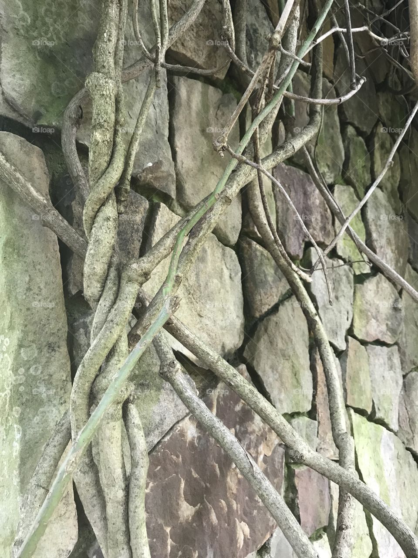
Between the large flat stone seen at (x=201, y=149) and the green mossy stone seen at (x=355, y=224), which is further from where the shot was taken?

I'd go with the green mossy stone.

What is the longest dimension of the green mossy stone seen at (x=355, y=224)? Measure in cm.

Looks like 26.0 cm.

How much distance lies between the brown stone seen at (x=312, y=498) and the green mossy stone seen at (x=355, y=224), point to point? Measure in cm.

The distance is about 82.7 cm.

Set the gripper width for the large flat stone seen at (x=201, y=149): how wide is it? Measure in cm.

Around 15.5 cm, I'd say.

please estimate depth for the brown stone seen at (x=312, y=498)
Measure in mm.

I'd say 1672 mm.

